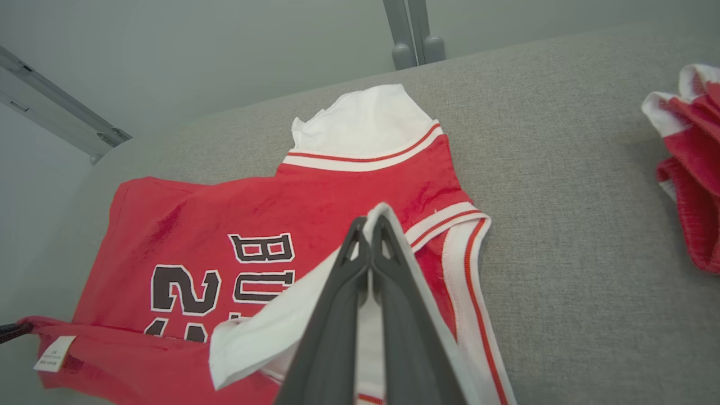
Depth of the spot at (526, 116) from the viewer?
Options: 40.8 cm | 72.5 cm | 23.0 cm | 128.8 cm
23.0 cm
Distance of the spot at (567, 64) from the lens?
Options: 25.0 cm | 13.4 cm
25.0 cm
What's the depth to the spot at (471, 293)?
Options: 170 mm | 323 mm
170 mm
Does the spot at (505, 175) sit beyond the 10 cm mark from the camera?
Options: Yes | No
Yes
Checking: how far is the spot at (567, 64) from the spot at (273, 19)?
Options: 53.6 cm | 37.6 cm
53.6 cm
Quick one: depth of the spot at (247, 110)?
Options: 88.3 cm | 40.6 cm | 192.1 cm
40.6 cm
